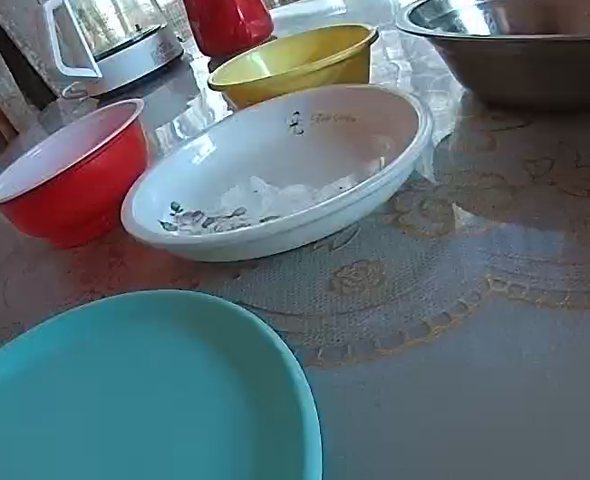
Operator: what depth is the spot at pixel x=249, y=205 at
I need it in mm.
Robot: About 277 millimetres.
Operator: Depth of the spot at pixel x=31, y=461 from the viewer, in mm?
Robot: About 170 millimetres from the camera.
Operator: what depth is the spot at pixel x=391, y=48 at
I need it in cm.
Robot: Approximately 43.9 centimetres.
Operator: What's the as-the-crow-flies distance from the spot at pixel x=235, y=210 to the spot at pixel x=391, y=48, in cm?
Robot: approx 24.3 centimetres
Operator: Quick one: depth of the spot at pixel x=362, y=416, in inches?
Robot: I'd say 5.9 inches.
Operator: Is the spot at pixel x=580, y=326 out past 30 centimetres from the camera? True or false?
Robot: false
